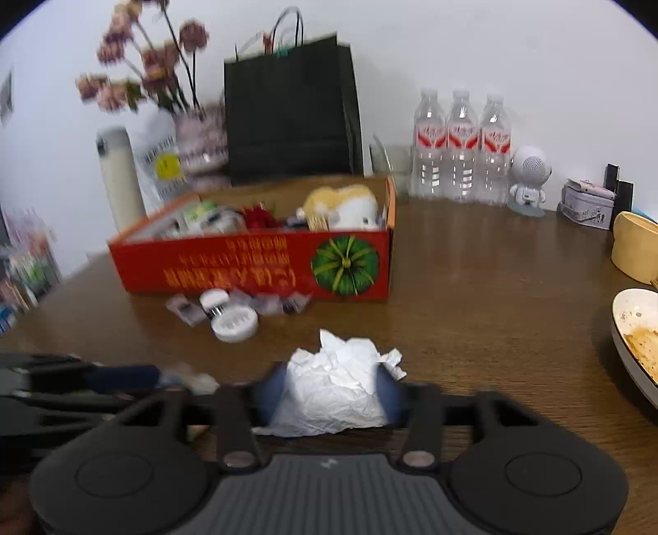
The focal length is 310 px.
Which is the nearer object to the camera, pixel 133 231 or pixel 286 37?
pixel 133 231

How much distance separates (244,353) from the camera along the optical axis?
0.764 feet

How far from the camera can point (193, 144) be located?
1.769 ft

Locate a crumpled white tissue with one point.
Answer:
[334, 379]

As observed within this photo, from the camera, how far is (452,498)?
0.044 meters

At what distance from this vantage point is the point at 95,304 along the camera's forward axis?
12.72 inches

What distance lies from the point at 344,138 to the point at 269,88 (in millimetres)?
180

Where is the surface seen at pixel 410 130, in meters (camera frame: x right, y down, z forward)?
(0.159, -0.334, 0.535)

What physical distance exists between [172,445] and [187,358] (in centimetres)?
19.4

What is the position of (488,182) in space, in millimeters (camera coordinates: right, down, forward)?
(308, -223, 510)

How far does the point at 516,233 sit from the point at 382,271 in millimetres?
293

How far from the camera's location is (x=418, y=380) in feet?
0.645

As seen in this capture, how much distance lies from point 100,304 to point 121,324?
0.300ft

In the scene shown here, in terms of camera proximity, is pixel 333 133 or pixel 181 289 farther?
pixel 333 133

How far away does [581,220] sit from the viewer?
43.5 centimetres

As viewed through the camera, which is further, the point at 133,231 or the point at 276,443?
the point at 133,231

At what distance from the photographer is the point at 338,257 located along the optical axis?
10.03 inches

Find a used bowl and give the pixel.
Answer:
(636, 341)

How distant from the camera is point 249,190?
1.524 ft
